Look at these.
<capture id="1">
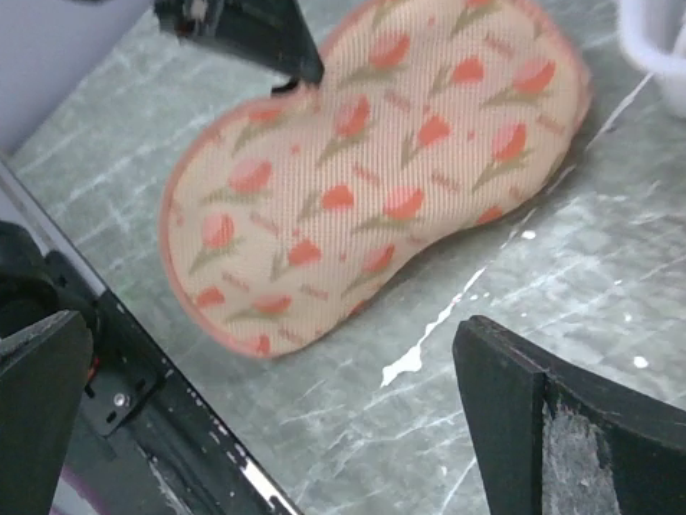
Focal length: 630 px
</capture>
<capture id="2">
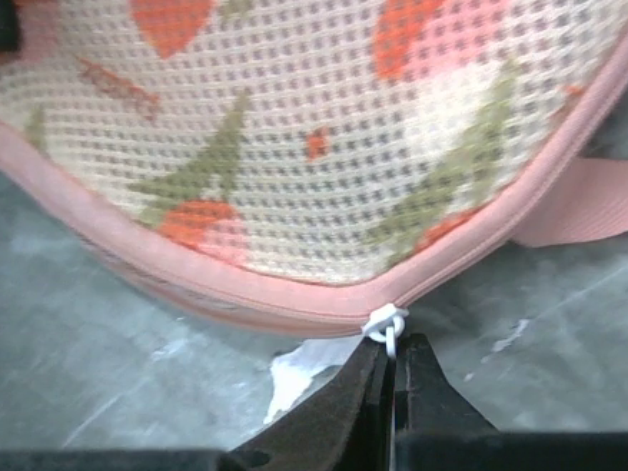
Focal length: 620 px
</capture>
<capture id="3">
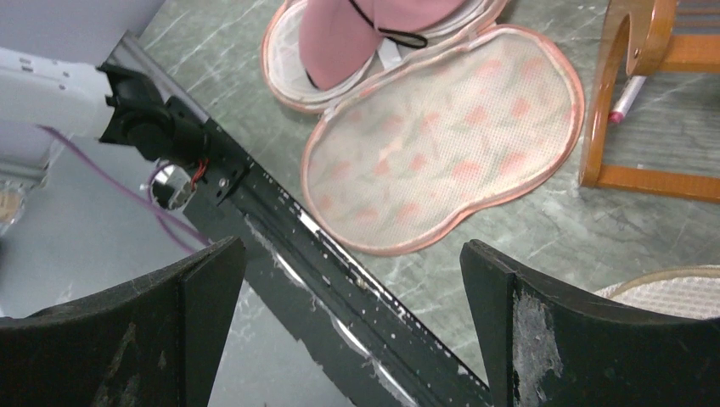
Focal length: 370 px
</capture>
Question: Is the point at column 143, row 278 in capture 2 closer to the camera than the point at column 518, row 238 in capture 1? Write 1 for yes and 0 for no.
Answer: 1

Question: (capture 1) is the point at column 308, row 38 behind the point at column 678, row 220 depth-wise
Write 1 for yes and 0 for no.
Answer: 0

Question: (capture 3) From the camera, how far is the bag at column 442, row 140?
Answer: 40.7 cm

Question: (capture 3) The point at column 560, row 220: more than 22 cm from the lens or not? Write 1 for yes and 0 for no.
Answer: 1

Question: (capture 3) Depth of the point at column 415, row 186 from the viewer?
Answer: 41.1 cm

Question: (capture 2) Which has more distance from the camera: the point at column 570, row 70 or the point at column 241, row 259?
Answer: the point at column 241, row 259

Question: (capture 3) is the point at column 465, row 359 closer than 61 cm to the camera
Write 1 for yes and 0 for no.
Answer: 1

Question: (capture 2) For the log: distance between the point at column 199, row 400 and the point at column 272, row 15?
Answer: 9.6 cm

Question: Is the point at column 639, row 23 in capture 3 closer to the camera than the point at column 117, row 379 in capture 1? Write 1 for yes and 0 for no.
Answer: 1

